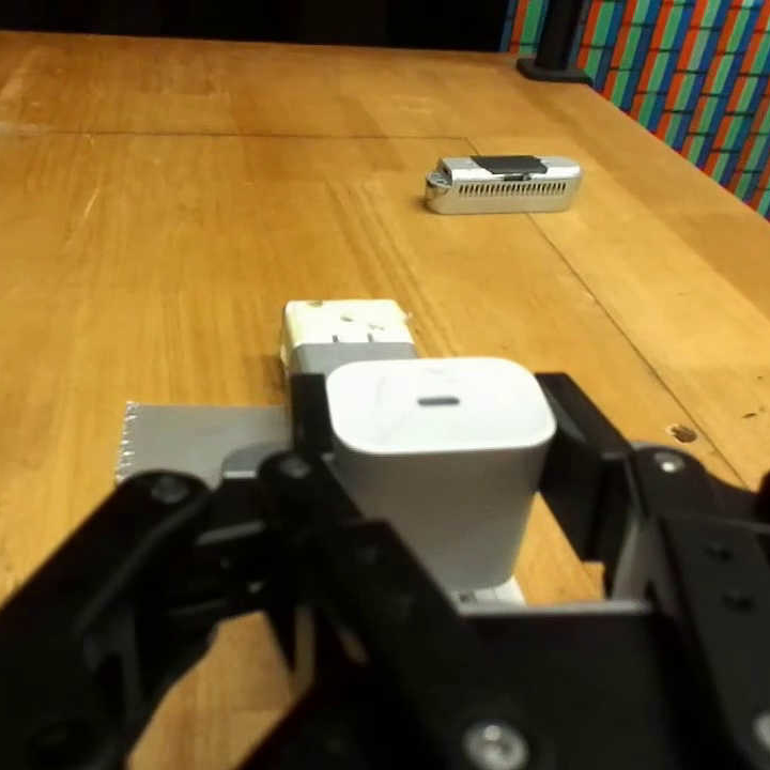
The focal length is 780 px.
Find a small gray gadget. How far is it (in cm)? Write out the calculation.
Location: (483, 183)
Endpoints: (425, 186), (579, 182)
Size in pixels = √((579 − 425)² + (186 − 182)²) = 154 px
True size ≈ 8.7 cm
Depth = focal length × true size ÷ size in pixels = 780 × 8.7 ÷ 154 = 44.1 cm
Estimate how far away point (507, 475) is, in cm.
14.8
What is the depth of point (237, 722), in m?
0.189
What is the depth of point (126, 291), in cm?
34.2
